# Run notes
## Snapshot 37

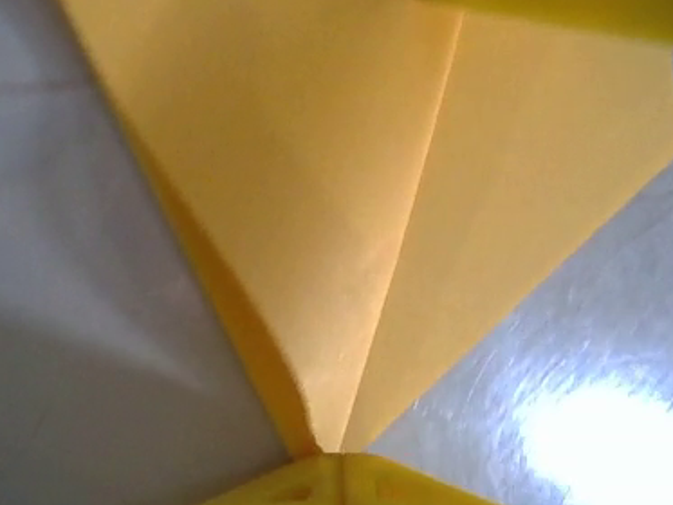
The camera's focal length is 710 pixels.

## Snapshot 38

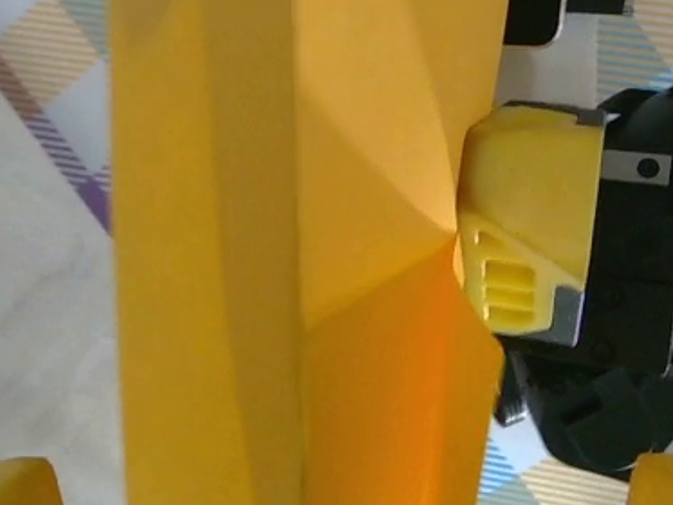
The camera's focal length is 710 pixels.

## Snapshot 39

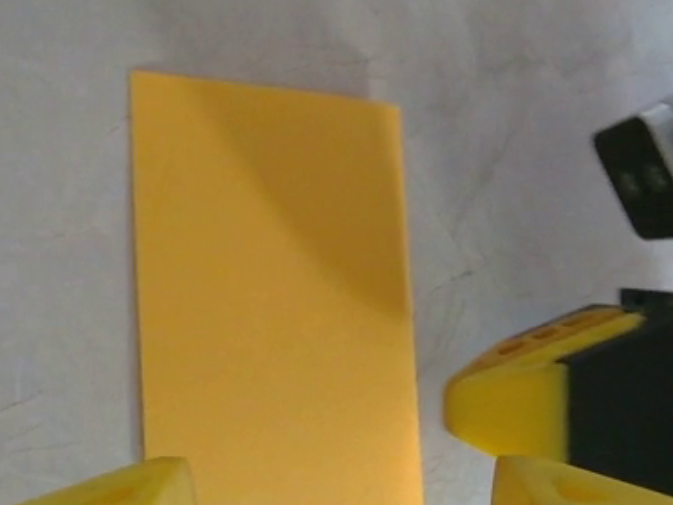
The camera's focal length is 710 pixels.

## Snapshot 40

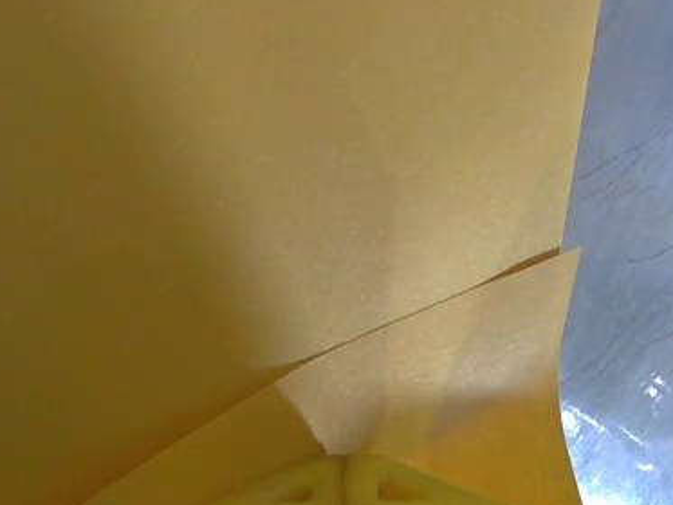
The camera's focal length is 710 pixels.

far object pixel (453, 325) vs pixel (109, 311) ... pixel (453, 325)
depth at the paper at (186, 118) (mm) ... 60
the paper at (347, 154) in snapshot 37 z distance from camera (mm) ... 86
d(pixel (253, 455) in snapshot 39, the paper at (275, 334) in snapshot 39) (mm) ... 33
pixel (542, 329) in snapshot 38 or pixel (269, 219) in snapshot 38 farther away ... pixel (542, 329) in snapshot 38
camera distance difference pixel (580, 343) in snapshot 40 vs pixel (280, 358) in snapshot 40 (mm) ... 55
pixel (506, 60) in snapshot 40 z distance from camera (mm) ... 85
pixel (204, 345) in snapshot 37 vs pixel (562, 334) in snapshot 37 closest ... pixel (204, 345) in snapshot 37
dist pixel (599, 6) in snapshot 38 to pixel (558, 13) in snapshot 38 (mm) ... 13
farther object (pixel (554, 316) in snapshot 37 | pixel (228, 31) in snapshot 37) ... pixel (554, 316) in snapshot 37
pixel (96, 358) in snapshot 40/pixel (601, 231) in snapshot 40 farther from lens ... pixel (601, 231) in snapshot 40
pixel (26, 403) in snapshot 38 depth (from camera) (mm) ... 464
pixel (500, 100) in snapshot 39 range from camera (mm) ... 285
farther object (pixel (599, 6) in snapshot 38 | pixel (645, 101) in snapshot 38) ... pixel (645, 101) in snapshot 38
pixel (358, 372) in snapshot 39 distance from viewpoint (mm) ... 225
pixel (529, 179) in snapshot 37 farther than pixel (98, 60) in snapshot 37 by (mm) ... 44
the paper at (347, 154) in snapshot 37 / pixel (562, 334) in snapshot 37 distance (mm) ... 59
